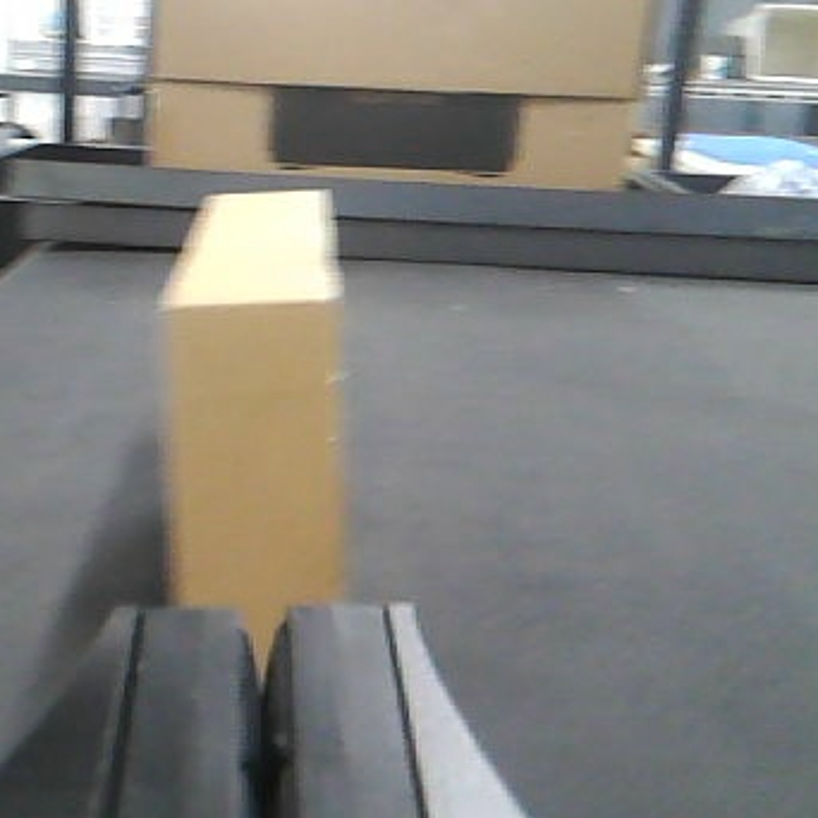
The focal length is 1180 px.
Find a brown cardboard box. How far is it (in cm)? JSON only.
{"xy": [254, 290], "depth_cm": 37.3}
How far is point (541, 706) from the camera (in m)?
0.433
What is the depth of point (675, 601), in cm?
51.6
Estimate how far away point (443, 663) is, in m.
0.458
